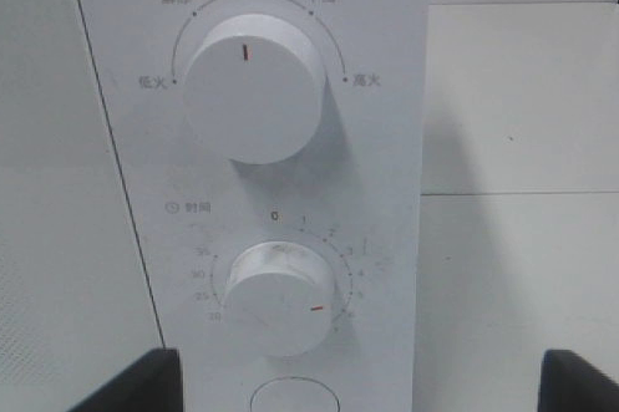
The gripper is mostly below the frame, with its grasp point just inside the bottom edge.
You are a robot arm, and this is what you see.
Give the along-axis distance from the fingertip plane to the timer knob seen at 282,298.
Answer: Around 7.7 cm.
Which way to the timer knob seen at 282,298 from the tool tip, left or right?
Answer: Left.
